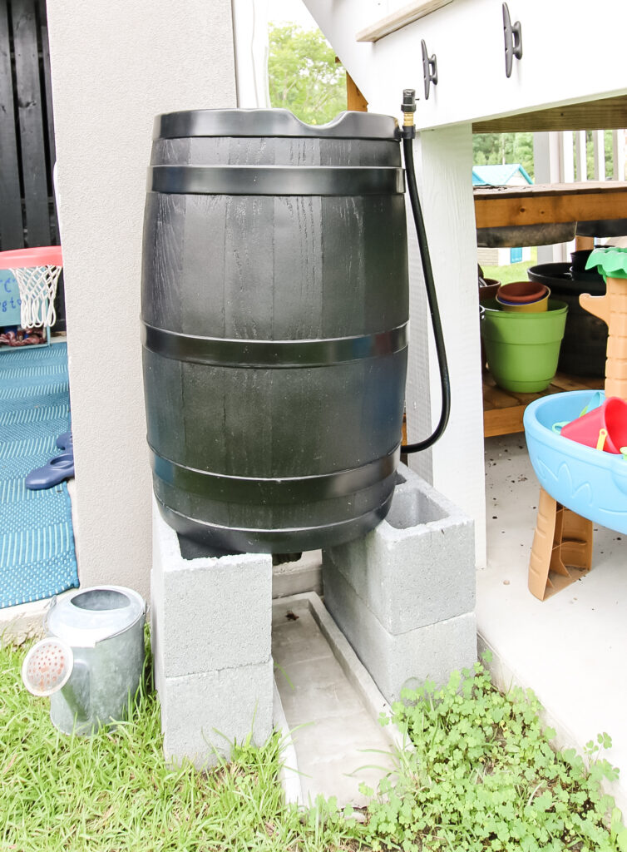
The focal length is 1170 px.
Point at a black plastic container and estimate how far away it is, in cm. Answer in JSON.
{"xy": [275, 324], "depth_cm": 225.7}
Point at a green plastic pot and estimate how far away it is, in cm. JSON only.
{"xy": [523, 345], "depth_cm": 353.2}
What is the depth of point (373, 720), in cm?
256.1
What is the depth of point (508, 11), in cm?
237.3
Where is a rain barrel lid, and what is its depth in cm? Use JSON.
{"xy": [272, 125], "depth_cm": 219.9}
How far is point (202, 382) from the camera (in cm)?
232.3
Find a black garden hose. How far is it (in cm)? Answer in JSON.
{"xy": [426, 273], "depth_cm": 254.1}
